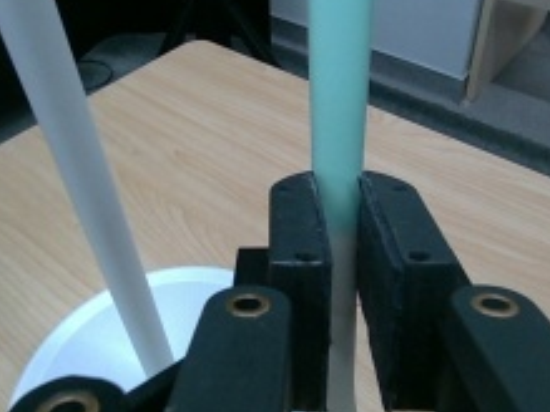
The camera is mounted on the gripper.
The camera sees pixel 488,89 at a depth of 162.2 cm.
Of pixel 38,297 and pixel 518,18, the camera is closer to pixel 38,297.
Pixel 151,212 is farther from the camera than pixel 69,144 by 29.1 cm.
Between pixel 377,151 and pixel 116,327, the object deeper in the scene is pixel 377,151.
